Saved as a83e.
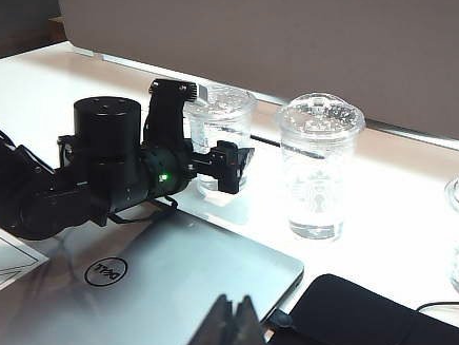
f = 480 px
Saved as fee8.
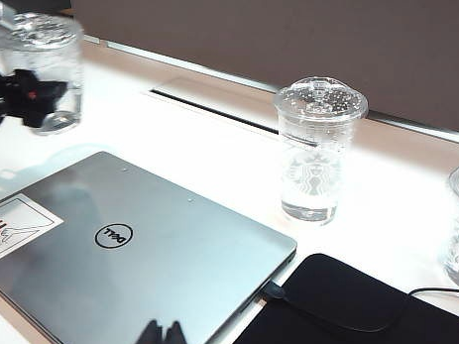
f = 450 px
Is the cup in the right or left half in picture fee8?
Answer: Right
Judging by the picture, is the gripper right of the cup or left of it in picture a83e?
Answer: Left
